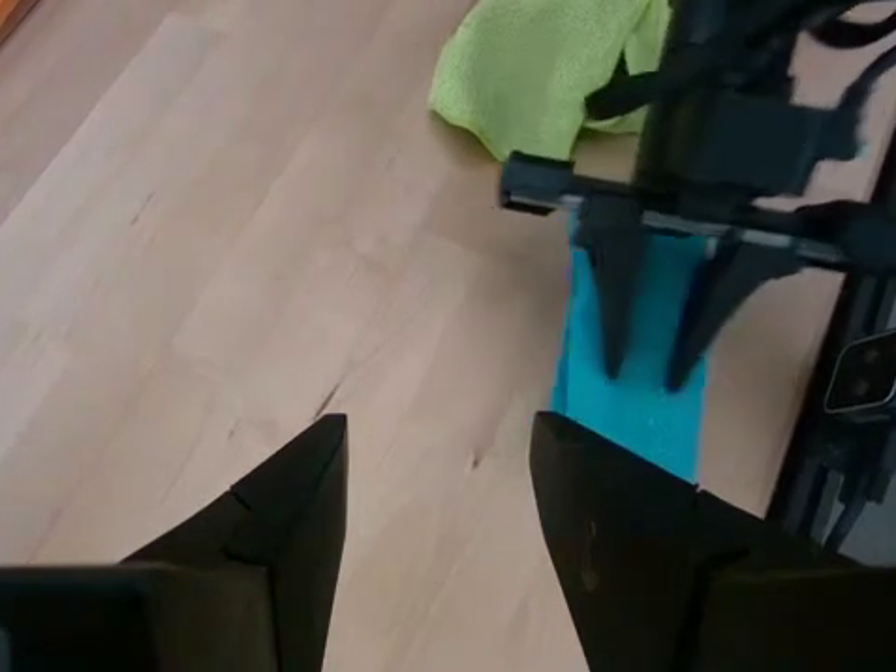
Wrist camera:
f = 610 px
How much space is there between your fingertips and the blue towel located at <647, 417> in mm? A rough figure will do. Return JSON.
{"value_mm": 230}
Straight-line distance, gripper fingertips to the lime green towel located at <534, 49> in mm? A rough figure will do. Return JSON.
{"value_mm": 358}
